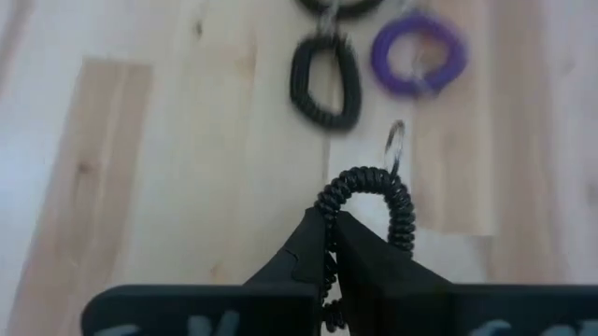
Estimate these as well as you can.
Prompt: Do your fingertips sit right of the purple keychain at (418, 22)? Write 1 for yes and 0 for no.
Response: 0

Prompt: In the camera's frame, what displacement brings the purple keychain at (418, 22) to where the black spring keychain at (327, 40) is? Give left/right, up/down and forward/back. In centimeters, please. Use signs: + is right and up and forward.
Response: -5.2, -1.3, -0.7

